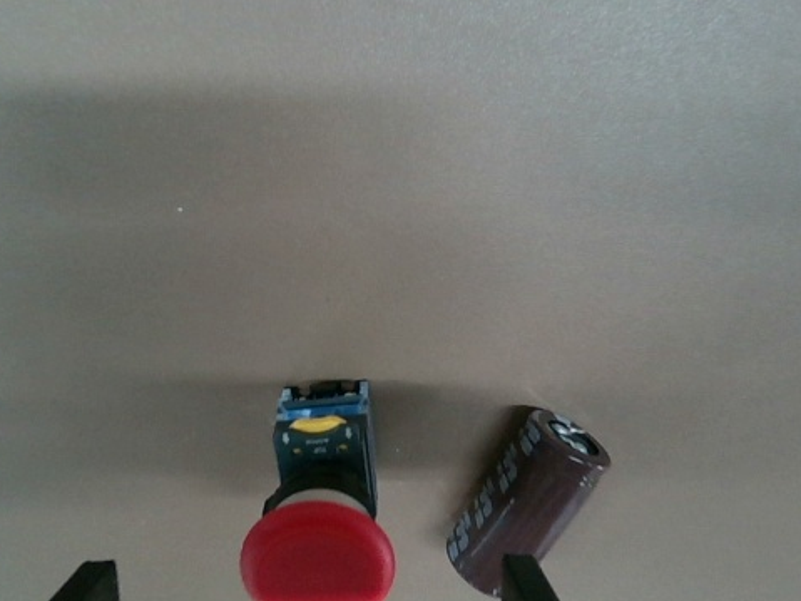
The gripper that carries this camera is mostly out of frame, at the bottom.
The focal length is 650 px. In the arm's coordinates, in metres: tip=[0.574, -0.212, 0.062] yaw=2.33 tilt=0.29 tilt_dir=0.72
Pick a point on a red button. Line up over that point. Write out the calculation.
Red button: pixel (318, 558)
Spot straight below the gripper: (314, 572)
Gap right in the picture ≈ 0.001 m
Gap up in the picture ≈ 0.009 m
Picture right, in the arm's axes = (cos(yaw), sin(yaw)) = (cos(2.33), sin(2.33)) = (-0.688, 0.725)
Picture up, in the arm's axes = (-sin(yaw), cos(yaw)) = (-0.725, -0.688)
Move = gap right × picture right + gap up × picture up = 0.001 × (-0.688, 0.725) + 0.009 × (-0.725, -0.688) = (-0.007, -0.005) m
Target = tip + move = (0.574, -0.212) + (-0.007, -0.005) = (0.567, -0.217) m
Length of the move = √((-0.007)² + (-0.005)²) = 0.009 m
Lined up already (within 0.02 m)? 0.009 < 0.02, so yes
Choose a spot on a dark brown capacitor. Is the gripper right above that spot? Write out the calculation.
Dark brown capacitor: pixel (552, 462)
Spot straight below the gripper: (314, 572)
Gap right in the picture ≈ 0.073 m
Gap up in the picture ≈ 0.001 m
Picture right, in the arm's axes = (cos(yaw), sin(yaw)) = (cos(2.33), sin(2.33)) = (-0.688, 0.725)
Picture up, in the arm's axes = (-sin(yaw), cos(yaw)) = (-0.725, -0.688)
Move = gap right × picture right + gap up × picture up = 0.073 × (-0.688, 0.725) + 0.001 × (-0.725, -0.688) = (-0.051, 0.052) m
Target = tip + move = (0.574, -0.212) + (-0.051, 0.052) = (0.523, -0.160) m
Length of the move = √((-0.051)² + 0.052²) = 0.073 m
Lined up (within 0.02 m)? 0.073 ≥ 0.02, so no
